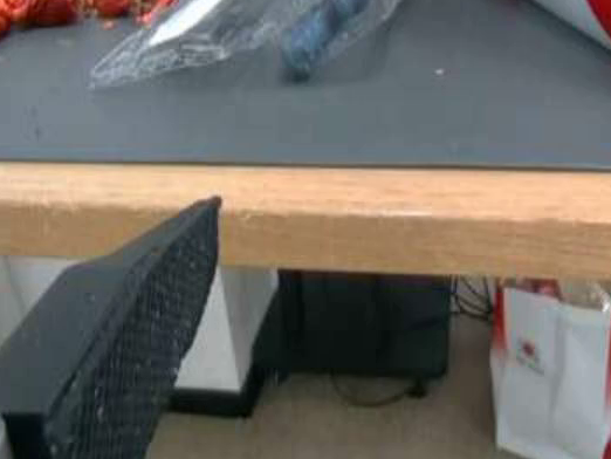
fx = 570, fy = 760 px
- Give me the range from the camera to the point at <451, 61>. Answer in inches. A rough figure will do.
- 14 in or so.
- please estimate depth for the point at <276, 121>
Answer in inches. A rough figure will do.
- Around 12 in.
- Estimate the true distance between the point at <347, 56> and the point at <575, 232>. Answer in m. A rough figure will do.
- Looks like 0.20 m.
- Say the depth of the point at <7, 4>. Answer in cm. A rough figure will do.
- The point at <7, 4> sits about 50 cm away.
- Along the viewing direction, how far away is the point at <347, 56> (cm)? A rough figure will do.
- Estimated at 37 cm.
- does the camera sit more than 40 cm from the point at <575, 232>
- No
